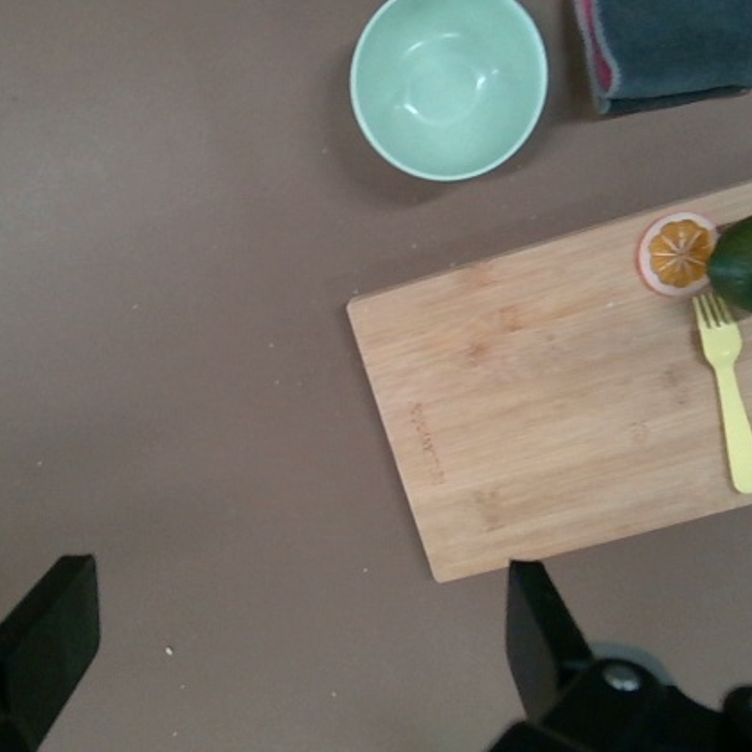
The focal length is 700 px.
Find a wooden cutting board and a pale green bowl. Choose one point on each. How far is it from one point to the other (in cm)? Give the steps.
Wooden cutting board: at (544, 387), depth ≈ 51.0 cm
Pale green bowl: at (448, 67), depth ≈ 46.4 cm
Gap across the image ≈ 23.1 cm
Depth gap = 51.0 − 46.4 = 4.6 cm
Straight-line distance = √(gap across the image² + depth gap²) = √(23.1² + 4.6²) = 23.6 cm
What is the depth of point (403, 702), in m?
0.595
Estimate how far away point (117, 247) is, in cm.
51.7
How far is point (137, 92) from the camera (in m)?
0.491
